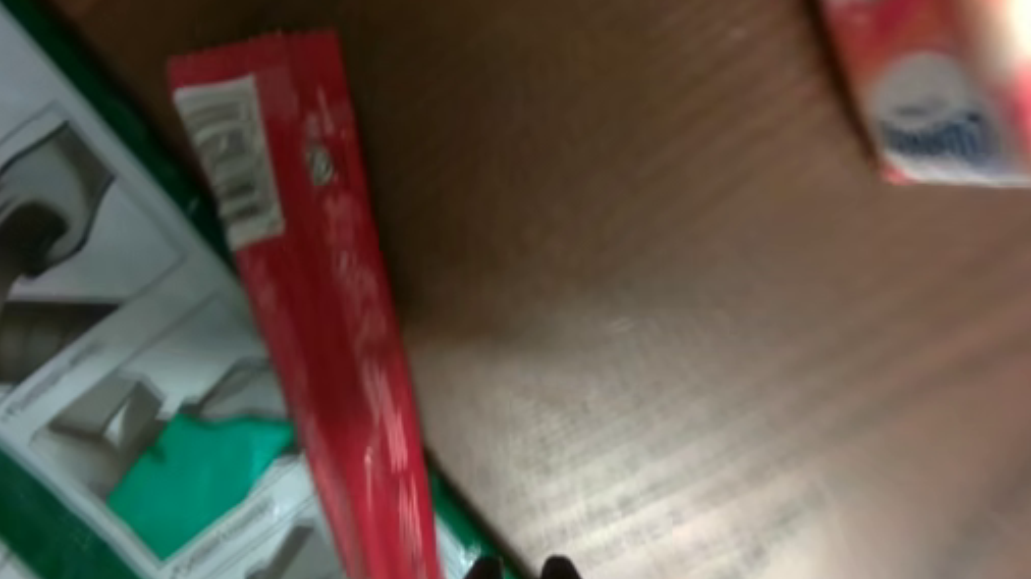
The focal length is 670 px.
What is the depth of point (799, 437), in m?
0.155
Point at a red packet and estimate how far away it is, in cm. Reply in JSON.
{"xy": [261, 100], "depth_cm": 12.4}
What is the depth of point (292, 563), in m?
0.149
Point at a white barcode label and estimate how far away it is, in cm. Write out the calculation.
Position in the image: (216, 104)
Edge pixels: (213, 85), (252, 243)
Apparent size = sqrt((252 - 213)^2 + (243 - 85)^2) = 163 px
Real size ≈ 3.0 cm
Distance from the camera = focal length * real size / apparent size = 670 * 3.0 / 163 = 12.3 cm
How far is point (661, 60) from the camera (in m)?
0.135
